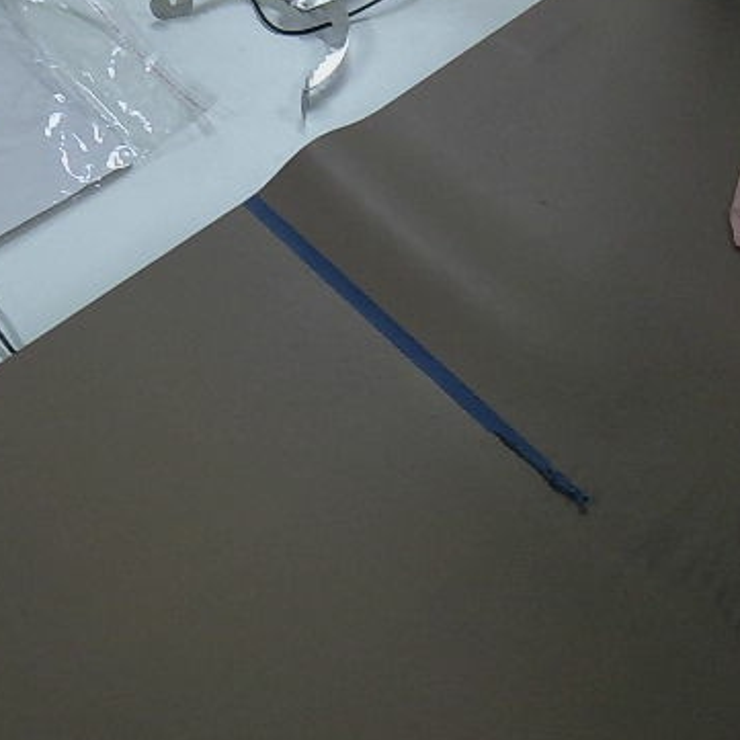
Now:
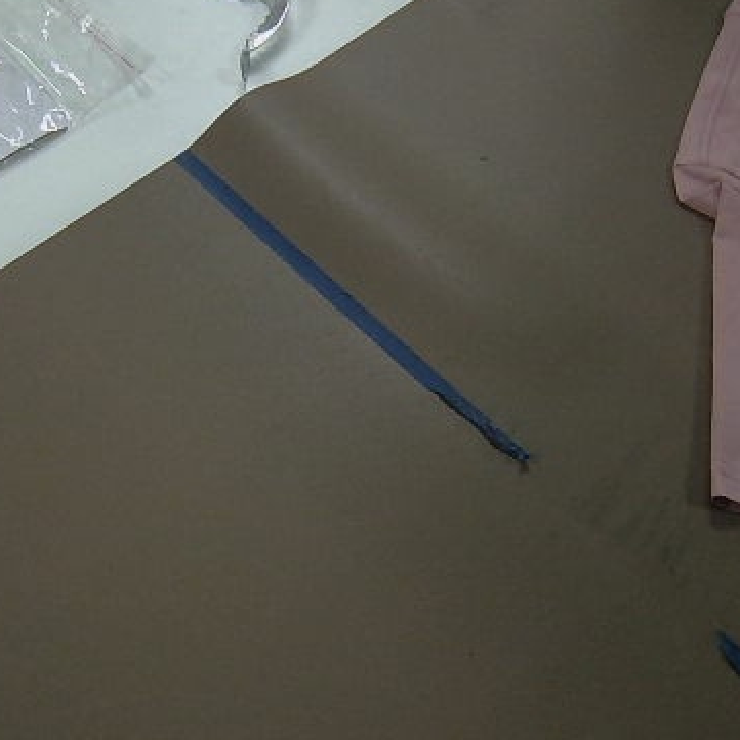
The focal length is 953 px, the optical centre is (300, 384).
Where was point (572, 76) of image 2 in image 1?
[629, 121]
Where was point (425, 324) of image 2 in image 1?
[485, 368]
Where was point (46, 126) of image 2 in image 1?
[112, 163]
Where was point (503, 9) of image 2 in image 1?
[560, 53]
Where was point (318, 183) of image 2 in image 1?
[380, 227]
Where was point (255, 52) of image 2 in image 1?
[314, 89]
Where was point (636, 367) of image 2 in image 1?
[692, 412]
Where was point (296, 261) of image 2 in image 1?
[359, 304]
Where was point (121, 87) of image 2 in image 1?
[185, 124]
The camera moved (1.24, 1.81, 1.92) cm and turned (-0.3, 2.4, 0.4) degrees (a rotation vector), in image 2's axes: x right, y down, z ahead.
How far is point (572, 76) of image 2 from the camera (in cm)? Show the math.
Match in image 1: (629, 121)
Lens distortion: small
Corrected for the turn = (629, 121) rotated by (0.3, -2.4, -0.4) degrees = (584, 117)
Shift in y = 117 - 76 = 41 px
Pixels from centre = 117 - 384 = -267 px
Depth = (focal length * move down - pixels from centre * move ahead) / shift = (953 * 1.81 - (-267) * 1.92) / 41 = (1724.93 - (-512.64)) / 41 = 2237.57 / 41 = 54.6 cm
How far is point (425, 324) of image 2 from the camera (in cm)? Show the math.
Match in image 1: (485, 368)
Lens distortion: small
Corrected for the turn = (485, 368) rotated by (0.3, -2.4, -0.4) degrees = (444, 362)
Shift in y = 362 - 324 = 38 px
Pixels from centre = 362 - 384 = -22 px
Depth = (focal length * move down - pixels from centre * move ahead) / shift = (953 * 1.81 - (-22) * 1.92) / 38 = (1724.93 - (-42.24)) / 38 = 1767.17 / 38 = 46.5 cm
